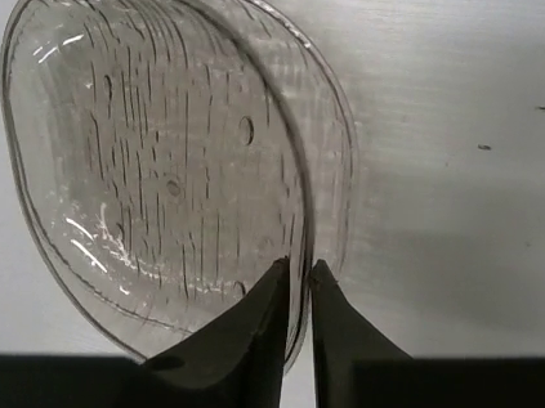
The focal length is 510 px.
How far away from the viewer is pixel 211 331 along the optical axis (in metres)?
0.09

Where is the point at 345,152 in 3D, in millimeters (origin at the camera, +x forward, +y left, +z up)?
(180, -26, 18)

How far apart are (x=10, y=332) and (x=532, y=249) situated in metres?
0.29

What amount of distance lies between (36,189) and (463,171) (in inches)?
6.83

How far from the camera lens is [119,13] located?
0.577 ft

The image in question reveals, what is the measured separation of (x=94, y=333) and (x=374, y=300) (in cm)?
16.1

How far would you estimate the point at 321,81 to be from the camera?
171 mm

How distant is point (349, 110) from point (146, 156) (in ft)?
0.25

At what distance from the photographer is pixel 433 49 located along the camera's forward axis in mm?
159

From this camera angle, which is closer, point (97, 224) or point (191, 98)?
point (191, 98)

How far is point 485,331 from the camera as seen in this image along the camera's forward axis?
0.627ft

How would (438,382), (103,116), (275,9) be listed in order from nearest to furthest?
(438,382)
(275,9)
(103,116)

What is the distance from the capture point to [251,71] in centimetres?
17.0

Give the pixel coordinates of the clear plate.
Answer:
(155, 157)

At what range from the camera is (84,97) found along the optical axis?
194mm

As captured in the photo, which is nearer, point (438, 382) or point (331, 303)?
point (438, 382)

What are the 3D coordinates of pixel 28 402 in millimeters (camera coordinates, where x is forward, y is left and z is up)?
(33, 15, -13)

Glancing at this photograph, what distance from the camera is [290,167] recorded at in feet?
0.58
